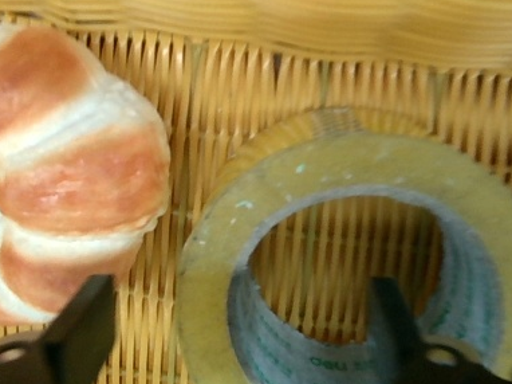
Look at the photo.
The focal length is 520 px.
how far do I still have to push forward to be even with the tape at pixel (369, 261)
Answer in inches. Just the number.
1.5
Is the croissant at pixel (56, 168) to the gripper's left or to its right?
left
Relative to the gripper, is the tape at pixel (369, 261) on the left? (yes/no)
No
